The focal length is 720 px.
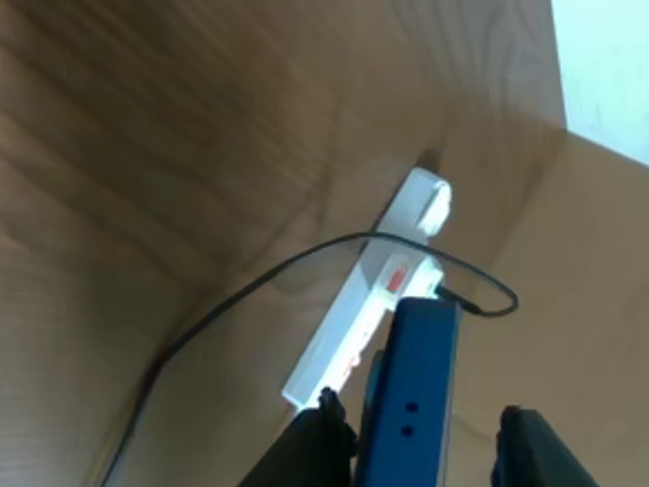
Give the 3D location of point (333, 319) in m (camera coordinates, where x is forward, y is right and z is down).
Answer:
(0.553, 0.009, 0.057)

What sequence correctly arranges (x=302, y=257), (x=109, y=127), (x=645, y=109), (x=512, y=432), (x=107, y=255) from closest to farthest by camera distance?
1. (x=512, y=432)
2. (x=109, y=127)
3. (x=107, y=255)
4. (x=302, y=257)
5. (x=645, y=109)

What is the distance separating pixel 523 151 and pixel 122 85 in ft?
2.031

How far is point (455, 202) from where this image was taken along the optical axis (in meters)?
0.694

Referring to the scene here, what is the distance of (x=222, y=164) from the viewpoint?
14.08 inches

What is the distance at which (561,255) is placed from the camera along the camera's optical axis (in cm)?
92.1

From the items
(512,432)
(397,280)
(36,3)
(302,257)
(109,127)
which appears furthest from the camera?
(397,280)

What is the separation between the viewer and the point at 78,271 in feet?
1.035

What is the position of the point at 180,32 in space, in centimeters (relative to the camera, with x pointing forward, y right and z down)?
(28.9, -5.6, -8.4)

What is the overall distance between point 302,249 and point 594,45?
39.8 centimetres

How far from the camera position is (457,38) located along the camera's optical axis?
19.86 inches

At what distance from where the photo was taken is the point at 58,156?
0.274 meters

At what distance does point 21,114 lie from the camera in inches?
9.91

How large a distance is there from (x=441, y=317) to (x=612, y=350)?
0.854 metres

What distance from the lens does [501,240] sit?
0.939m

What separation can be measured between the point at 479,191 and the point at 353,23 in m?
0.398

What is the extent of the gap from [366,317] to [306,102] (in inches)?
8.86

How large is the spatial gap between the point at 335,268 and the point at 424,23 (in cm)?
18.8

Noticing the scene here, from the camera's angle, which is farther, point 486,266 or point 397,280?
point 486,266

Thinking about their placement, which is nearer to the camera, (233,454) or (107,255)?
(107,255)

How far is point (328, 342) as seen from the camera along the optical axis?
1.806ft

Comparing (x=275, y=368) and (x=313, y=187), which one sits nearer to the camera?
(x=313, y=187)

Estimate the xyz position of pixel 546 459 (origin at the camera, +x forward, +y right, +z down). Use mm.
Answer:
(76, 24, 23)
